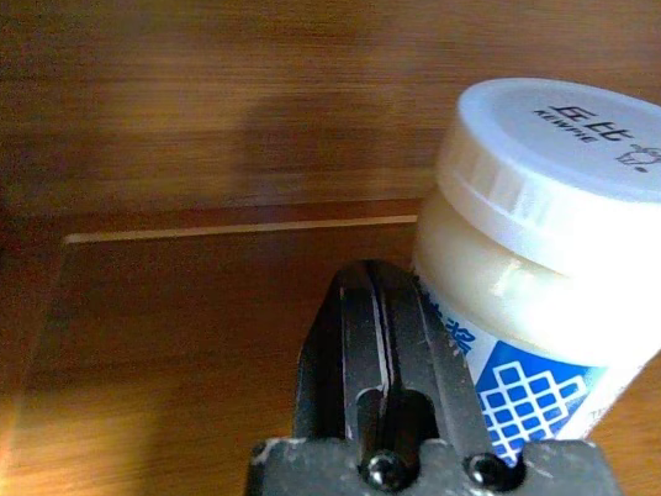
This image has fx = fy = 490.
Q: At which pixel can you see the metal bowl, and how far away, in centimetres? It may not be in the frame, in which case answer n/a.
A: n/a
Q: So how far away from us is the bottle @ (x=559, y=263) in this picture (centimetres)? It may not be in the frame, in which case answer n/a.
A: The camera is 6.8 centimeters from the bottle @ (x=559, y=263).
